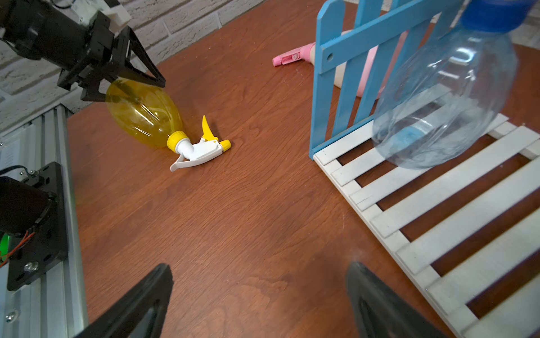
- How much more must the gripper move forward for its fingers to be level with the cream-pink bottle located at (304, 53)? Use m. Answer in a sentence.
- The remaining forward travel before the fingers are even with the cream-pink bottle located at (304, 53) is 0.354 m.
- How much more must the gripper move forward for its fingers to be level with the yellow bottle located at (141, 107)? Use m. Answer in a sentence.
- The remaining forward travel before the fingers are even with the yellow bottle located at (141, 107) is 0.226 m.
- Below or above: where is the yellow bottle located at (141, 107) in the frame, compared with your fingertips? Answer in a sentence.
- In the frame, the yellow bottle located at (141, 107) is above the fingertips.
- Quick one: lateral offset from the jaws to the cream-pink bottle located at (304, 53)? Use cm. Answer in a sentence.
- The left/right gap between the gripper fingers and the cream-pink bottle located at (304, 53) measures 8.2 cm to the right.
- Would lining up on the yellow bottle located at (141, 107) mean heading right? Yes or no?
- No
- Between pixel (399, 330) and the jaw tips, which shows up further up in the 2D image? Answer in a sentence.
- In the 2D image, the jaw tips appear further up.
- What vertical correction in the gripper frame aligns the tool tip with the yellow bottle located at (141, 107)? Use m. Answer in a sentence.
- The up/down move of the end effector in its own frame that lines it up with the yellow bottle located at (141, 107) is 0.034 m up.
